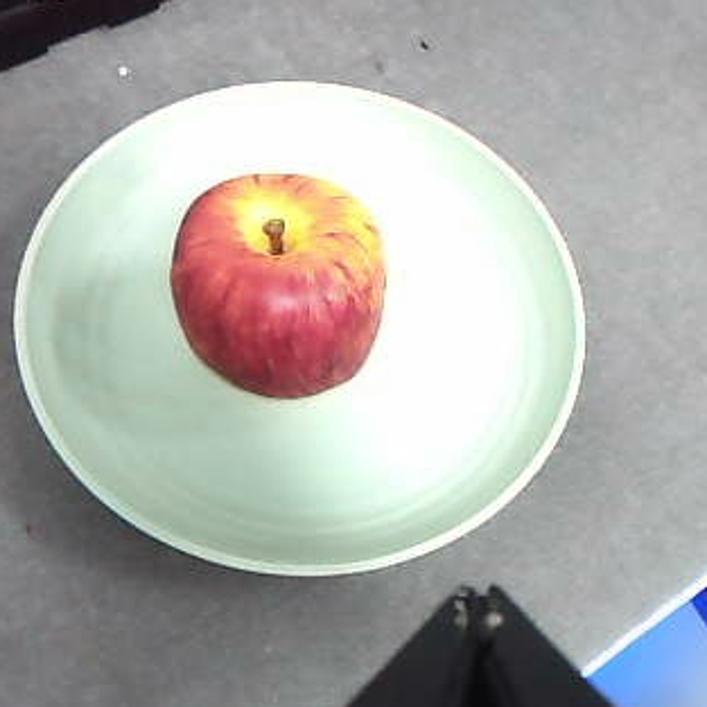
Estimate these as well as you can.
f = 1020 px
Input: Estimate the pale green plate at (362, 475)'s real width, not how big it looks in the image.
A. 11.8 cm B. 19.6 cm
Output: B. 19.6 cm
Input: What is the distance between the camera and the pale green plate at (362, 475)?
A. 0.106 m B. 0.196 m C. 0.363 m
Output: C. 0.363 m
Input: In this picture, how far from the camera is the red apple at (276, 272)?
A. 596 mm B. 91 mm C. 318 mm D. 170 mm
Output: C. 318 mm
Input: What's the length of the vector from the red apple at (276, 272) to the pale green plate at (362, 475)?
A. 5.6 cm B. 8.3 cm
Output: B. 8.3 cm
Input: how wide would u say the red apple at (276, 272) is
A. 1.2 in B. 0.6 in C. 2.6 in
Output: C. 2.6 in
